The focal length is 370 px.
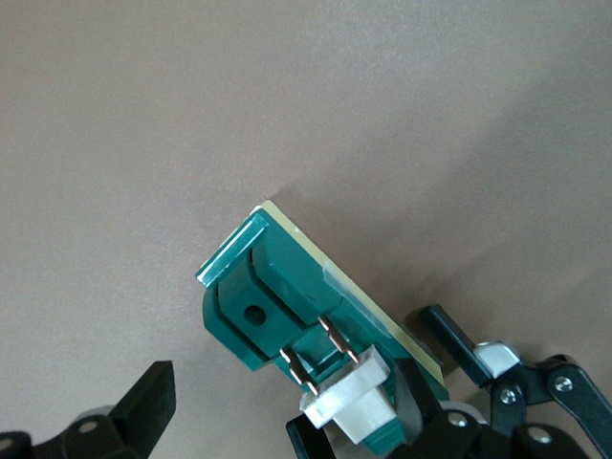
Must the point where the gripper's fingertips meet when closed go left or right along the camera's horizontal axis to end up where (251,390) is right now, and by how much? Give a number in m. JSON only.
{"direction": "left", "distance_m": 0.020}

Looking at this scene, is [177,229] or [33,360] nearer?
[177,229]

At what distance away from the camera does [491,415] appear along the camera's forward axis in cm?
14.5

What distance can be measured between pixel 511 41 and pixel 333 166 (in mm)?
86

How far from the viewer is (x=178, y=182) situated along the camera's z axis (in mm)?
179

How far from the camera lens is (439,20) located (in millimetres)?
147

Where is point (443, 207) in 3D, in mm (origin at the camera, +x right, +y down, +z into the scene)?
(60, -10, 164)

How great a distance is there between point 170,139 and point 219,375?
12.6 cm

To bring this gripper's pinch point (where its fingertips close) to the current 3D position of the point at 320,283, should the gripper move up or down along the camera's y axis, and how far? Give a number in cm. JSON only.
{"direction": "up", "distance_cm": 3.9}

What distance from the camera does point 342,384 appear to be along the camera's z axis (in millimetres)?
143

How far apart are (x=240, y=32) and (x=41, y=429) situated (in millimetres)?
262

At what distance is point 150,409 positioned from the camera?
126 mm

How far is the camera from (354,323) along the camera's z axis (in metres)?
0.150

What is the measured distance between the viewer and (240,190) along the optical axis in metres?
0.175

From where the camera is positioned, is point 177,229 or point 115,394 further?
point 115,394

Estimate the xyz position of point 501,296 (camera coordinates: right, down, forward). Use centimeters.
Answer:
(8.9, 3.0, 16.9)

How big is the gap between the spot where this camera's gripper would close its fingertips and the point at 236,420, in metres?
0.070

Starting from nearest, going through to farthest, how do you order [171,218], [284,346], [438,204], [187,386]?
1. [284,346]
2. [438,204]
3. [171,218]
4. [187,386]

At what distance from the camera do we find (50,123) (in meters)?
0.182

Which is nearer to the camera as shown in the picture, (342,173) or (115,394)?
(342,173)

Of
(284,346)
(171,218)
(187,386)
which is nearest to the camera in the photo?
(284,346)

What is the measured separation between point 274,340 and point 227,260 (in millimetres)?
40

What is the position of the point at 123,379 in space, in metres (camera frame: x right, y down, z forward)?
(-0.106, 0.085, 0.211)

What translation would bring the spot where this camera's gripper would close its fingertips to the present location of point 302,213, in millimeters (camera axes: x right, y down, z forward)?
(8, -68, 10)

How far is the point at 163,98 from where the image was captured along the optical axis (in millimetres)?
170

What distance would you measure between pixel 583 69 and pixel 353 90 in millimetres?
90

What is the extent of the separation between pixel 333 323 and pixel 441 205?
71 mm
